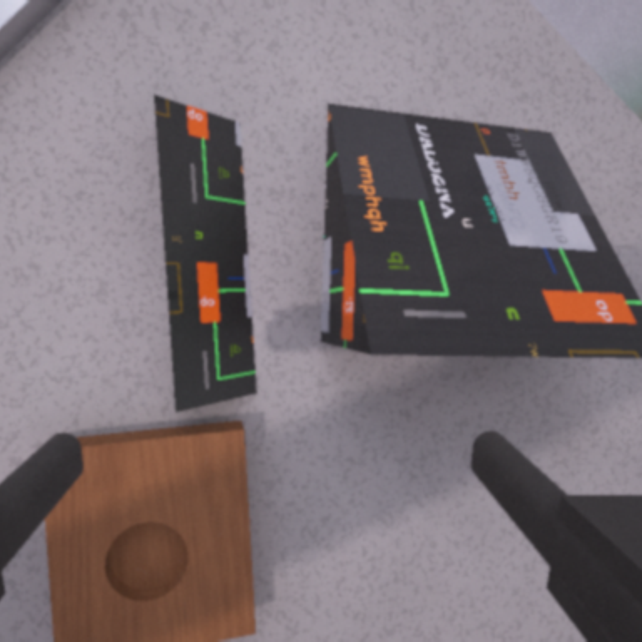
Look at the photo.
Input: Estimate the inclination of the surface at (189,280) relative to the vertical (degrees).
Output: 58
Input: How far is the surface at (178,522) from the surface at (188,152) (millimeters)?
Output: 187
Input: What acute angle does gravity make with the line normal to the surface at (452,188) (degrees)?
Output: 28
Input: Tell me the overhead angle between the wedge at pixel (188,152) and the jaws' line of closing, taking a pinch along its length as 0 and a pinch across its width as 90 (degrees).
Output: 87
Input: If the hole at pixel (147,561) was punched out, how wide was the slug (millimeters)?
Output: 40
